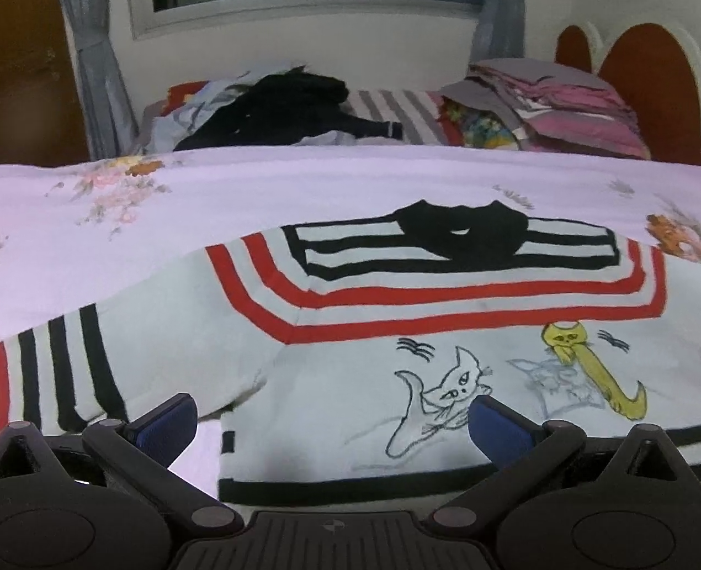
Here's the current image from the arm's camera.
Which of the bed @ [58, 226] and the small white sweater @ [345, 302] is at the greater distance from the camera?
the bed

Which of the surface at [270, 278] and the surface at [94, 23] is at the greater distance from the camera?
the surface at [94, 23]

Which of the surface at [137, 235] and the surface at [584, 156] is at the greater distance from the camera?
the surface at [584, 156]

